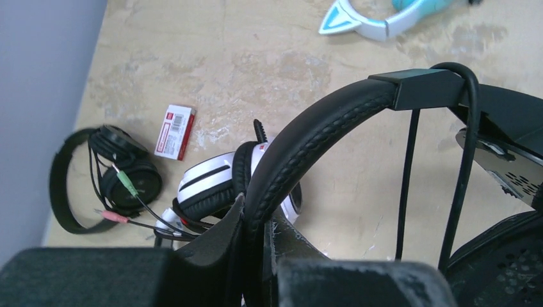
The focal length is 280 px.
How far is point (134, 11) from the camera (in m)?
0.458
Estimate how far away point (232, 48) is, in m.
0.406
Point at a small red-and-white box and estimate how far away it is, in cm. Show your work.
Position in the image: (175, 130)
Endpoints: (167, 158), (183, 105)
Span in the image = sqrt((183 - 167)^2 + (158 - 105)^2) = 55 px
Actual span ≈ 7.7 cm
Depth = focal length * actual span / span in the image = 280 * 7.7 / 55 = 39.2 cm
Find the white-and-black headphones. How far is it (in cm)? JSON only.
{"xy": [204, 189], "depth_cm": 26.9}
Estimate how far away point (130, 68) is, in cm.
43.7
